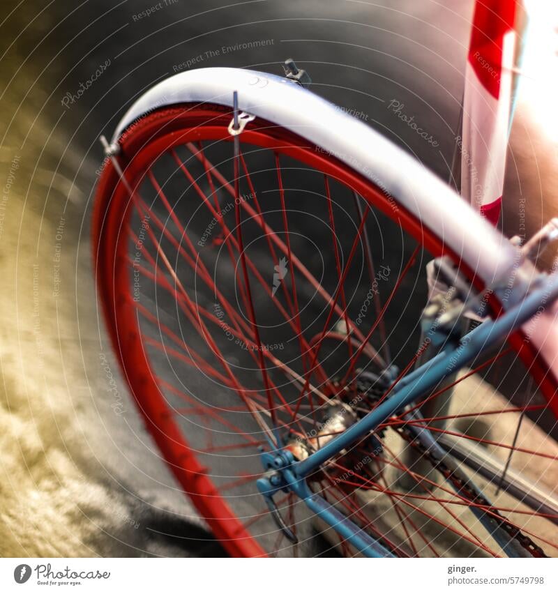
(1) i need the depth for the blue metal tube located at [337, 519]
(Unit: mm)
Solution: 957 mm
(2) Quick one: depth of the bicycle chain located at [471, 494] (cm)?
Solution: 106.1 cm
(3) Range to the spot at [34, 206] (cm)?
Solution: 112.4 cm
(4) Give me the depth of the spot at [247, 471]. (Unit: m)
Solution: 1.161 m
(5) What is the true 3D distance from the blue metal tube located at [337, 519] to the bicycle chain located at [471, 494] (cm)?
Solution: 19.4 cm
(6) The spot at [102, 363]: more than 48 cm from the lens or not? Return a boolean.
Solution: true
